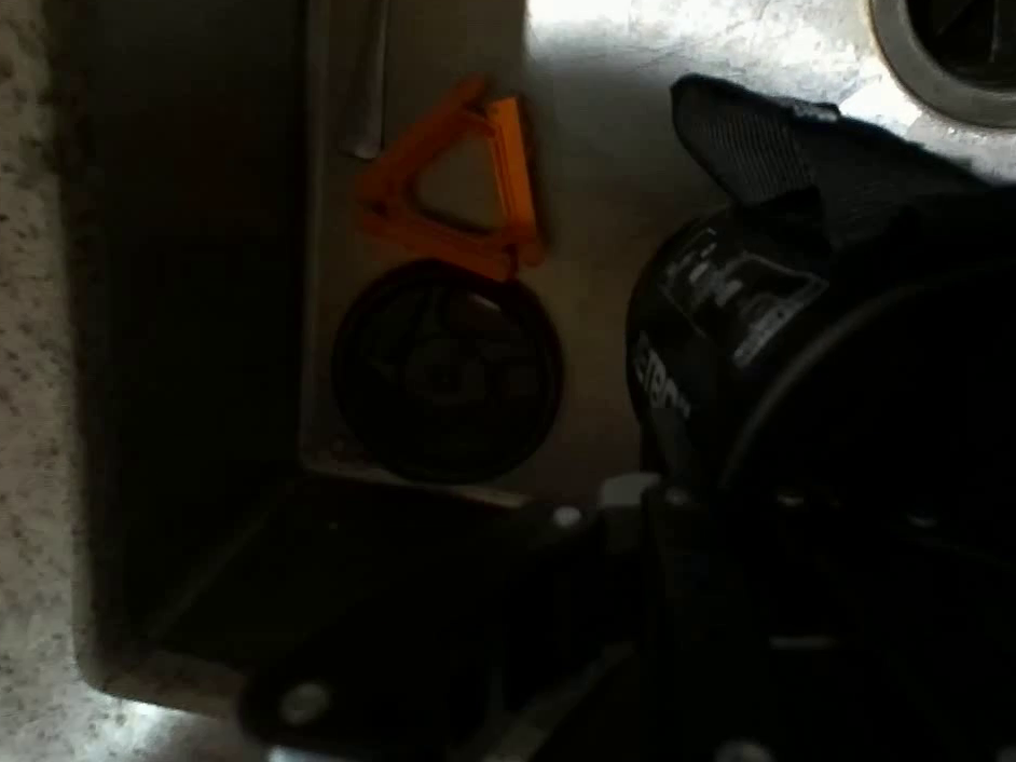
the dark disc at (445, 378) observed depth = 36.5 centimeters
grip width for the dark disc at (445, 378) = 10.8 centimeters
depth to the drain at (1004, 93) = 30.8 centimeters
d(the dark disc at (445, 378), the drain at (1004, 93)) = 25.7 centimeters
